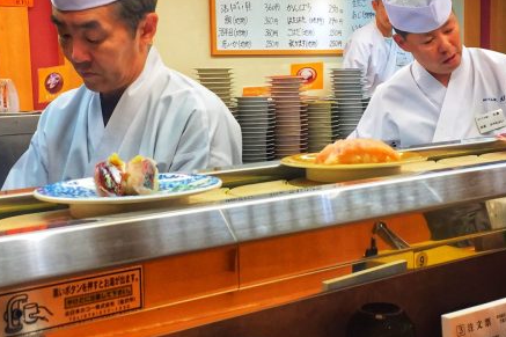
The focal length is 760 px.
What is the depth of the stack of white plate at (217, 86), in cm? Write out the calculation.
Edges: (228, 68), (228, 108)
Physical size ≈ 25.2 cm
Apparent size = 108 - 68 = 40 px
Distance = focal length · physical size / apparent size = 760 · 25.2 / 40 = 478.8 cm
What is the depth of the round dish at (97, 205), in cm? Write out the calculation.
Edges: (34, 197), (222, 182)
Physical size ≈ 24.8 cm
Apparent size = √((222 - 34)² + (197 - 182)²) = 189 px
Distance = focal length · physical size / apparent size = 760 · 24.8 / 189 = 99.7 cm
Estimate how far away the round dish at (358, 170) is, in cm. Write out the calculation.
Edges: (280, 161), (416, 161)
Physical size ≈ 23.1 cm
Apparent size = 416 - 280 = 136 px
Distance = focal length · physical size / apparent size = 760 · 23.1 / 136 = 129.1 cm
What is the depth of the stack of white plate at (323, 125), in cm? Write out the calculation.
Edges: (317, 98), (318, 151)
Physical size ≈ 32.8 cm
Apparent size = √((318 - 317)² + (151 - 98)²) = 53 px
Distance = focal length · physical size / apparent size = 760 · 32.8 / 53 = 470.3 cm
